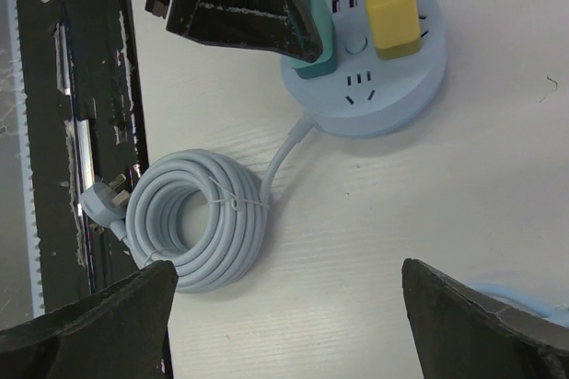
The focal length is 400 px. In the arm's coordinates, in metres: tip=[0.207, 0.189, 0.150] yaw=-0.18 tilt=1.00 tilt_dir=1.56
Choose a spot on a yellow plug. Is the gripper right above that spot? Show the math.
Yellow plug: pixel (399, 41)
Going straight down, the gripper lands at: (338, 263)
Gap right in the image ≈ 0.046 m
Gap up in the image ≈ 0.124 m
Image right, in the arm's axes = (cos(yaw), sin(yaw)) = (cos(-0.18), sin(-0.18)) = (0.984, -0.179)
Image up, in the arm's axes = (-sin(yaw), cos(yaw)) = (0.179, 0.984)
Move = gap right * image right + gap up * image up = 0.046 * (0.984, -0.179) + 0.124 * (0.179, 0.984) = (0.067, 0.114) m
Goal = tip + move = (0.207, 0.189) + (0.067, 0.114) = (0.274, 0.303) m
Distance to move = sqrt(0.067^2 + 0.114^2) = 0.132 m
Lined up (within 0.02 m)? 0.132 >= 0.02, so no
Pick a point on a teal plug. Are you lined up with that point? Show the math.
Teal plug: pixel (322, 66)
Going straight down, the gripper lands at: (338, 263)
Gap right in the image ≈ -0.001 m
Gap up in the image ≈ 0.125 m
Image right, in the arm's axes = (cos(yaw), sin(yaw)) = (cos(-0.18), sin(-0.18)) = (0.984, -0.179)
Image up, in the arm's axes = (-sin(yaw), cos(yaw)) = (0.179, 0.984)
Move = gap right * image right + gap up * image up = -0.001 * (0.984, -0.179) + 0.125 * (0.179, 0.984) = (0.021, 0.123) m
Goal = tip + move = (0.207, 0.189) + (0.021, 0.123) = (0.228, 0.312) m
Distance to move = sqrt(0.021^2 + 0.123^2) = 0.125 m
Lined up (within 0.02 m)? 0.125 >= 0.02, so no
